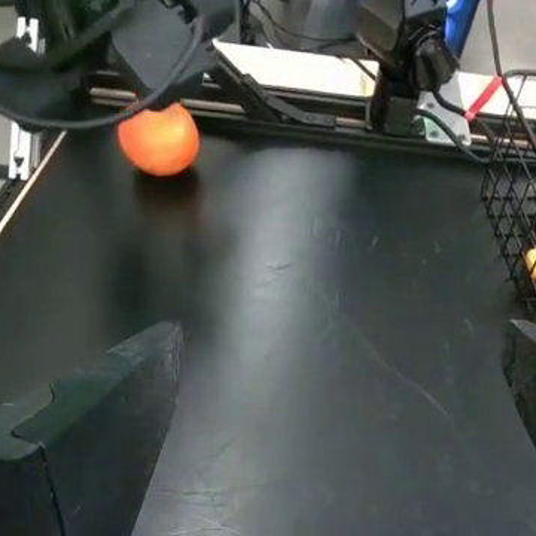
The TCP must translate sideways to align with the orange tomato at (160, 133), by 14.7 centimeters to the left.
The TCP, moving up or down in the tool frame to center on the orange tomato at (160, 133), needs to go 1.4 centimeters up.
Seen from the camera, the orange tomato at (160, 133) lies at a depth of 44.1 centimeters.
